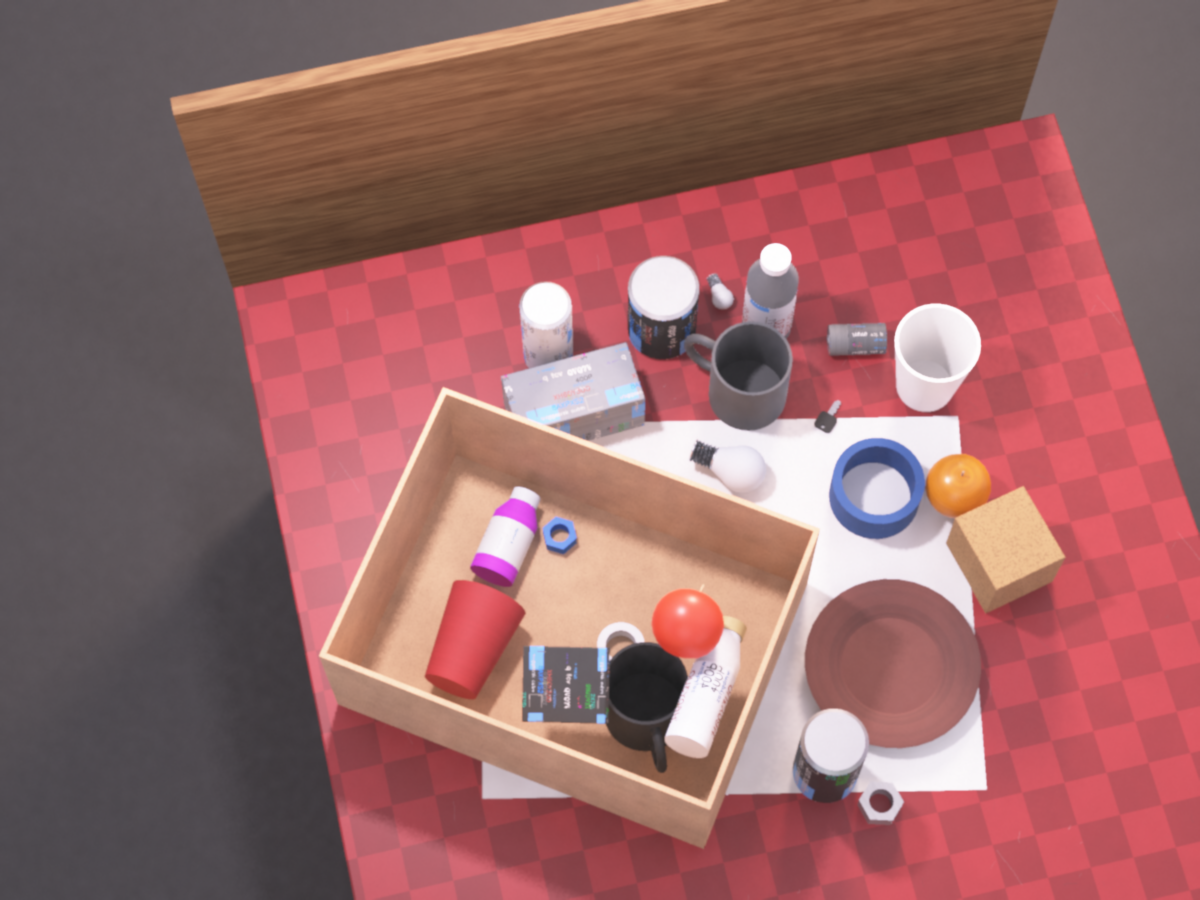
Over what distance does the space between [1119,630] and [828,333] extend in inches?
17.20

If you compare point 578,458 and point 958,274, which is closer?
point 578,458

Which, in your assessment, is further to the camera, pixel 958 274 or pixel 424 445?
pixel 958 274

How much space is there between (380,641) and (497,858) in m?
0.256

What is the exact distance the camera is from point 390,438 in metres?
2.608

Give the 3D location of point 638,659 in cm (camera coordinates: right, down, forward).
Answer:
(3.9, 21.0, 245.6)

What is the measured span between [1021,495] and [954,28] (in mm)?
541

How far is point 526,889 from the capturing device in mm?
2431

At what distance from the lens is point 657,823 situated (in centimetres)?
242.3

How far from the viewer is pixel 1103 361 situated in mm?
2635

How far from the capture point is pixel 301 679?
10.923ft

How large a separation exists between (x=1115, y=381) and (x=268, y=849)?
131.3 centimetres

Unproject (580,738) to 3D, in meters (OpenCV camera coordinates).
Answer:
(-0.020, 0.292, 2.483)

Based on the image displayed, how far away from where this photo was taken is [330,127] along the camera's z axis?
2.566 m

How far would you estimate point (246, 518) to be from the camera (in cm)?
341.5

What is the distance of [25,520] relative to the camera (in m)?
3.416

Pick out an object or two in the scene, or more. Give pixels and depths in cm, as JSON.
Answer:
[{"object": "box", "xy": [565, 684], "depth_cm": 236.8}]
